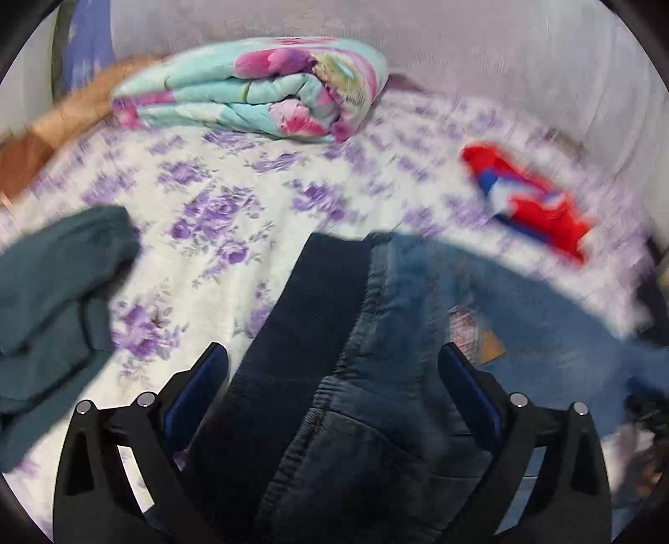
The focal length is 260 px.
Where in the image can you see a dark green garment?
[54,293]

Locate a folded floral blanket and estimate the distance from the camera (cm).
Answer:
(259, 88), 22.4 cm

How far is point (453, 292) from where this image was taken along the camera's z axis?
0.492 feet

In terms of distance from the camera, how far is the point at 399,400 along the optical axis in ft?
0.362

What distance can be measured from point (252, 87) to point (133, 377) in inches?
11.68

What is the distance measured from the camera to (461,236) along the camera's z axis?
0.220 meters

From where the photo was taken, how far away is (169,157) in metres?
0.207

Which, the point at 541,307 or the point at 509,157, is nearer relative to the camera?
the point at 541,307

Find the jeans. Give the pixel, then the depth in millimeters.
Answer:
[376, 377], 116 millimeters

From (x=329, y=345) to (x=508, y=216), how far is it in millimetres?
264

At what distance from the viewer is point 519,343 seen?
143 mm

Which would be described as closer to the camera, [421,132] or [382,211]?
[382,211]

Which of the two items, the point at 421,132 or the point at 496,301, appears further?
the point at 421,132

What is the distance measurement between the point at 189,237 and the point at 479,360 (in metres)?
0.201

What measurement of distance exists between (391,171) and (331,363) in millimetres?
223

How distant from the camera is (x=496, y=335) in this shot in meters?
0.142

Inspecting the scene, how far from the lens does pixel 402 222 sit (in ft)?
0.685

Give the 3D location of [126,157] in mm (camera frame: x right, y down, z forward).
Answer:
(-236, -136, 201)

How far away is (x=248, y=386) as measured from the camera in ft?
0.338

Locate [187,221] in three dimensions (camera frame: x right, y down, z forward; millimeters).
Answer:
(-103, -39, 161)
